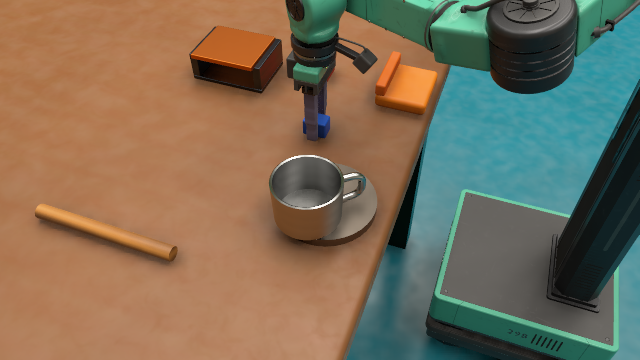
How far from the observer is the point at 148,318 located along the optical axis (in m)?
0.681

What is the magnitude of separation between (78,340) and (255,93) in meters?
0.514

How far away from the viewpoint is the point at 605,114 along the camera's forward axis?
221.7 centimetres

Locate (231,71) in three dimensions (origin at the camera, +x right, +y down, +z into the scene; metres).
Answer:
(-0.166, -0.204, 1.026)

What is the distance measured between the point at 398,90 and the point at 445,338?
824mm

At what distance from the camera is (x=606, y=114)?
2217mm

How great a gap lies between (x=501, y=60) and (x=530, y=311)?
3.065 feet

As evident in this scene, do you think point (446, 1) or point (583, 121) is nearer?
point (446, 1)

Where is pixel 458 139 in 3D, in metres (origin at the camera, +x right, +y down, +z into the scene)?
(0.538, -0.157, 2.121)

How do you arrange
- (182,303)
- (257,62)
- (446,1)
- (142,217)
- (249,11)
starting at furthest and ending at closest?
1. (249,11)
2. (257,62)
3. (142,217)
4. (182,303)
5. (446,1)

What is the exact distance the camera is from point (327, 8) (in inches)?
28.52

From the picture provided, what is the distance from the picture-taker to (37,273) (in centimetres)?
72.9

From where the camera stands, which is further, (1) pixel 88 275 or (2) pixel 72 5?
(2) pixel 72 5

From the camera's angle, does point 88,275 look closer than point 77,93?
Yes

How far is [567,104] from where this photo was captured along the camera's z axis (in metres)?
2.263

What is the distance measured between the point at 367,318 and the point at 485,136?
3.070 ft

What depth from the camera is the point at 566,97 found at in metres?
2.295

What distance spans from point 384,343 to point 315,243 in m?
0.892

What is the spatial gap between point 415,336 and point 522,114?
112.1 centimetres

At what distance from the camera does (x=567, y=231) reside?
136.8 cm

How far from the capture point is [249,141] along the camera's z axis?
0.904 m

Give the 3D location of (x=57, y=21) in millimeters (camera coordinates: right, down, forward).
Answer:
(-562, -340, 1171)

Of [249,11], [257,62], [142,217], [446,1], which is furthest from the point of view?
[249,11]
